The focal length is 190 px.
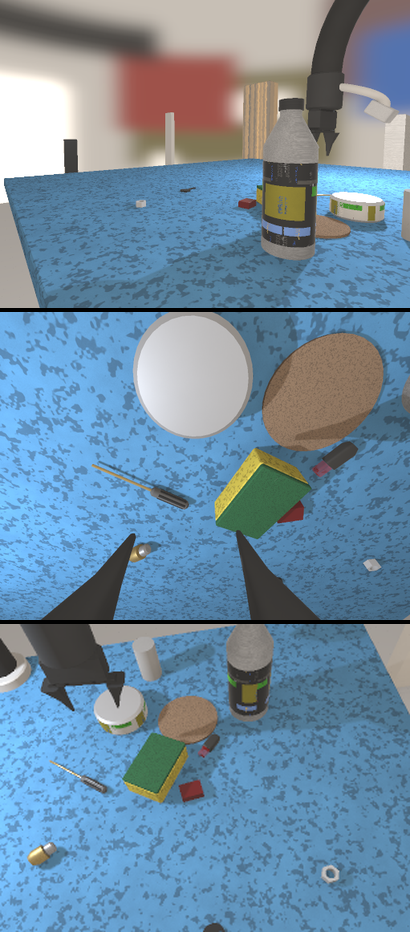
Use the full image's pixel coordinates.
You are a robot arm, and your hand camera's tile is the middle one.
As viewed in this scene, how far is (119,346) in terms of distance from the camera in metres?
0.147

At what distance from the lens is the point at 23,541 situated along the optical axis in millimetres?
287

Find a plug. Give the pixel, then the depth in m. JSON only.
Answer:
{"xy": [335, 458], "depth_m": 0.191}

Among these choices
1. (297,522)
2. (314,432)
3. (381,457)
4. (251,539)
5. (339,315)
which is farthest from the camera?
(251,539)

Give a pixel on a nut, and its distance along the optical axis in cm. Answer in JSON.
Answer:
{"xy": [371, 565], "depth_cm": 30.8}

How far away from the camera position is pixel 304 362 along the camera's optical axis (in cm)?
15.0

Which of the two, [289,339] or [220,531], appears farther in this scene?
[220,531]

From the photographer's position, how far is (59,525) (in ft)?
0.876

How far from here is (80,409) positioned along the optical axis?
6.87 inches

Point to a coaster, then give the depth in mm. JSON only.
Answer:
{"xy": [322, 392], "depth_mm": 162}

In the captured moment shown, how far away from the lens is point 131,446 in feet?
0.643

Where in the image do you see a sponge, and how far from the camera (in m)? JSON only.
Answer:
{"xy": [259, 494], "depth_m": 0.184}

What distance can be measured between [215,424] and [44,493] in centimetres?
23.5

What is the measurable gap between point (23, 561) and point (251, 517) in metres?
0.393

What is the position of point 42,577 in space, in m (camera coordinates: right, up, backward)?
(-0.307, -0.210, -0.350)

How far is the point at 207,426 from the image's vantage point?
0.147 m

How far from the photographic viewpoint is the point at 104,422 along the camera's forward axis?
18.1 cm

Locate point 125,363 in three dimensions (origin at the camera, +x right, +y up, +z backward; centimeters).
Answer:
(-6.6, 8.4, -15.3)

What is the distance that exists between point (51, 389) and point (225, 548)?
29.3 centimetres

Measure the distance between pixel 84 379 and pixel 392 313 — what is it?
0.244 metres

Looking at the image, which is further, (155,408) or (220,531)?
(220,531)

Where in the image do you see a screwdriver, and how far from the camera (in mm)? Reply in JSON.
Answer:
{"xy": [154, 492], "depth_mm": 218}

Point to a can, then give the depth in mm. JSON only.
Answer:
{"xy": [193, 373], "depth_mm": 126}
